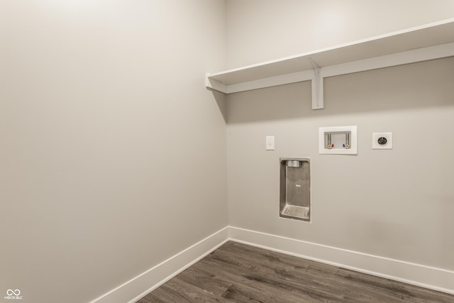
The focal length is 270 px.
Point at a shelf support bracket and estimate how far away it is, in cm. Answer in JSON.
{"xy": [317, 87], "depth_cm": 185.3}
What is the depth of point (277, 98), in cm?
204.0
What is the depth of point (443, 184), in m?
1.55
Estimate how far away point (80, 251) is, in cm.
131.5
